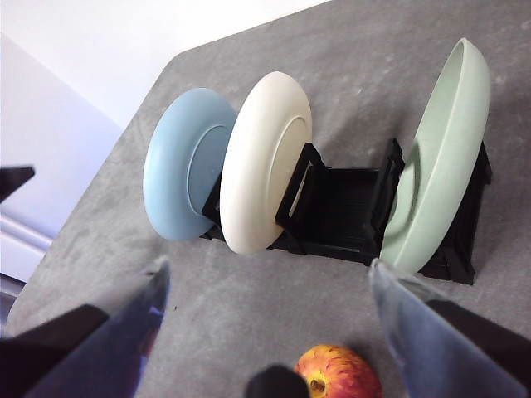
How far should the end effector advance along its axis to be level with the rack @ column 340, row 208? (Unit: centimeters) ~29.3 centimeters
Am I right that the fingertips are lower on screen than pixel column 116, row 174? yes
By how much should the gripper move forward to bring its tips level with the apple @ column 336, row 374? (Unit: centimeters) ~10.4 centimeters
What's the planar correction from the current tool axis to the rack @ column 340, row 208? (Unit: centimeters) right: 8.2 centimeters, down: 10.0 centimeters
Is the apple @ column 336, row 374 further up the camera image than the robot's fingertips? no
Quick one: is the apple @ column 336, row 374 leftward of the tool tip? no
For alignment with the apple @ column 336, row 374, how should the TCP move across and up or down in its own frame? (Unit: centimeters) right: 5.0 centimeters, down: 15.8 centimeters
